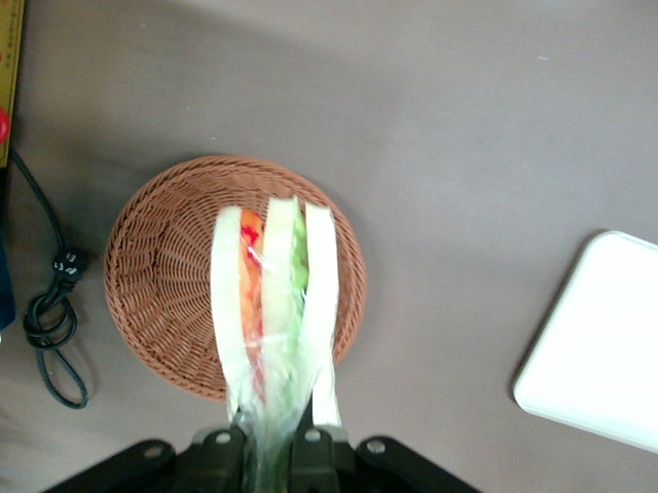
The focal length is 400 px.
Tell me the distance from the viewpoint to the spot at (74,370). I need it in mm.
519 mm
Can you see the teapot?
No
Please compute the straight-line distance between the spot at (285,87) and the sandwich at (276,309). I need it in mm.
356 mm
